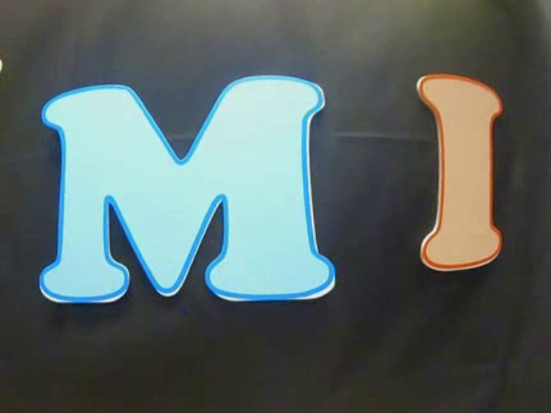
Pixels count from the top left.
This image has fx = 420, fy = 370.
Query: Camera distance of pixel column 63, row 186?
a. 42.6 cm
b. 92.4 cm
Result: a.
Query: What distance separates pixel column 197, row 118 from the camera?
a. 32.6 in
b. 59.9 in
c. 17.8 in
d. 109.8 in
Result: c.
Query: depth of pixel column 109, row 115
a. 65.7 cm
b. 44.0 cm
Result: b.
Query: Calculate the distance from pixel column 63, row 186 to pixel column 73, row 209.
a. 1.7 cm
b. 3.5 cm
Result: b.
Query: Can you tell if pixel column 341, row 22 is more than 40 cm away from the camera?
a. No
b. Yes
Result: b.
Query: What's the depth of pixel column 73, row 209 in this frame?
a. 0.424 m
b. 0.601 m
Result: a.
